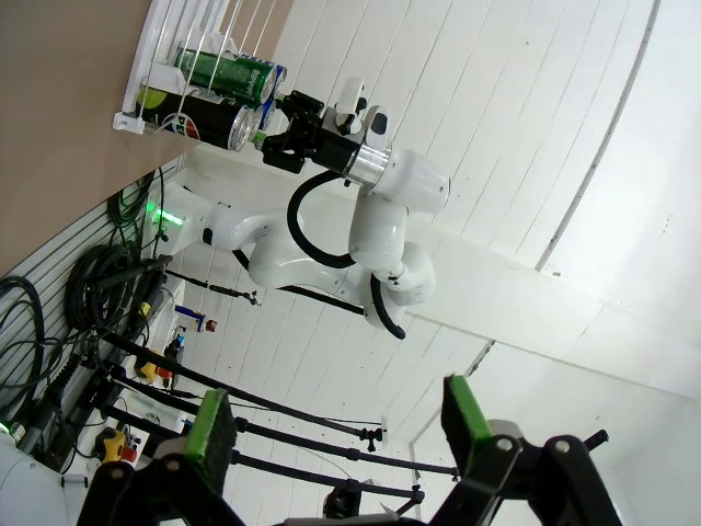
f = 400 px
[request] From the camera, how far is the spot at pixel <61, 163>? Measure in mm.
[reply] 305 mm or so.
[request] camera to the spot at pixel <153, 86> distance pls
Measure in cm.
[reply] 38 cm or so.
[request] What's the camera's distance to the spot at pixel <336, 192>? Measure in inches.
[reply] Looks like 84 in.
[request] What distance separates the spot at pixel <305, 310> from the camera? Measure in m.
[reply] Estimated at 2.50 m.
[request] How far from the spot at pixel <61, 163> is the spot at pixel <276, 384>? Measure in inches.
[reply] They're about 105 in apart.
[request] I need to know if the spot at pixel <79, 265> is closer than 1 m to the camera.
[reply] Yes
